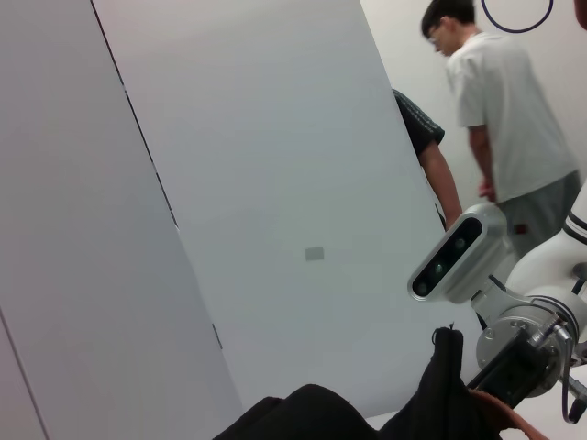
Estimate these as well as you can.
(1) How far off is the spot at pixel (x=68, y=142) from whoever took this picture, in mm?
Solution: Approximately 736 mm.
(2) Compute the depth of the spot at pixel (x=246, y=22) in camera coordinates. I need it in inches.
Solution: Approximately 35 in.
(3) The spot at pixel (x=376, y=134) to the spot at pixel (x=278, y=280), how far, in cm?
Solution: Approximately 28 cm.
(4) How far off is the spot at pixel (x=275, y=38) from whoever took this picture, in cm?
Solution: Approximately 89 cm.
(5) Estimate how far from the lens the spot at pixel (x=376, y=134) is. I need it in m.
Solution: Approximately 0.87 m.
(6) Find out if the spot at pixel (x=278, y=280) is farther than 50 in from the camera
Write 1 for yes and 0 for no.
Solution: 0
